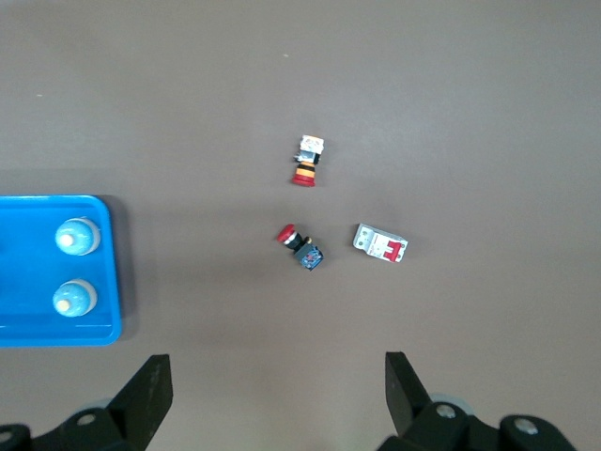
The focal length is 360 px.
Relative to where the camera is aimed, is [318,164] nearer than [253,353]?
Yes

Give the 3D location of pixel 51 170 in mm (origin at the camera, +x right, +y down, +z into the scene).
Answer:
(-425, -95, 608)

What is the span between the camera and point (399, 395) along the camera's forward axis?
4.99 inches

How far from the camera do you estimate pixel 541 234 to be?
1.991 feet

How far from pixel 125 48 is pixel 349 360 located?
64.5 centimetres

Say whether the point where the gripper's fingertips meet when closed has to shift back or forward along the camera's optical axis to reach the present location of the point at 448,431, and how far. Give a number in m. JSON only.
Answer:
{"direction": "back", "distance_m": 0.068}

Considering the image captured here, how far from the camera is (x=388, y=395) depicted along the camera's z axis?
0.466 ft

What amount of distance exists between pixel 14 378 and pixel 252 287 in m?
0.488

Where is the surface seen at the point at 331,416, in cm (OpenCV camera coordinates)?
(5.5, 35.4, 67.4)

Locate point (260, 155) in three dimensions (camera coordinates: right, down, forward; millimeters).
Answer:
(-69, -117, 596)

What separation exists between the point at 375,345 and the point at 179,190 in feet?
1.425

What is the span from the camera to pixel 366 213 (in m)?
0.608

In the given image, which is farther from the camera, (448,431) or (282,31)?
(282,31)

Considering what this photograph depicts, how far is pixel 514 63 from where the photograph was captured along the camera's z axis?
1.846 feet

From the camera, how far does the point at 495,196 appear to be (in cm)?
59.8

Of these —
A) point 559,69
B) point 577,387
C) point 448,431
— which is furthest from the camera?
point 577,387

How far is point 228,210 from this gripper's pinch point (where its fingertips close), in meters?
0.472

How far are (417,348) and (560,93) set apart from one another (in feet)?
1.571

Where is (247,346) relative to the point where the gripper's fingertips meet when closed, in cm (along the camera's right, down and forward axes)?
(-8.9, 15.5, 49.0)

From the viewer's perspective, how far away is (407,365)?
134 millimetres

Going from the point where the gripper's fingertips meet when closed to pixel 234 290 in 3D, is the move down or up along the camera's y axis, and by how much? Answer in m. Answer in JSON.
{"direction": "down", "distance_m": 0.052}

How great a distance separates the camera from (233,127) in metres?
0.589

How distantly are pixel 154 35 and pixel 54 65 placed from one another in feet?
0.561

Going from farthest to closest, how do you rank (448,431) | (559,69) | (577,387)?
(577,387), (559,69), (448,431)

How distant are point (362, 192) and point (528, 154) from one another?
27.6 centimetres

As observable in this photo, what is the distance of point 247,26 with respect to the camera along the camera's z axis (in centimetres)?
56.3

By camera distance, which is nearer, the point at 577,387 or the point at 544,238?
the point at 544,238
